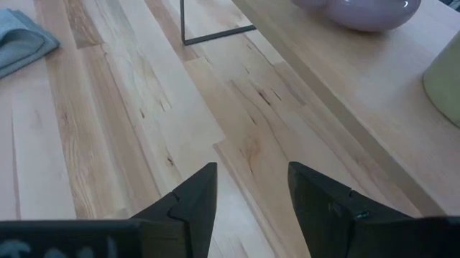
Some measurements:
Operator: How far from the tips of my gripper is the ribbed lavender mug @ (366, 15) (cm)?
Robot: 14.6
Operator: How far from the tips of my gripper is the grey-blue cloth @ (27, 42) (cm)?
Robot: 37.9
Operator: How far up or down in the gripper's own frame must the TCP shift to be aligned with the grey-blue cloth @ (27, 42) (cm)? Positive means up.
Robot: 5.6
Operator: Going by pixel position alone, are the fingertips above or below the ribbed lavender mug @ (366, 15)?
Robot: below
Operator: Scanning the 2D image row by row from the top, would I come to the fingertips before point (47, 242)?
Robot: yes
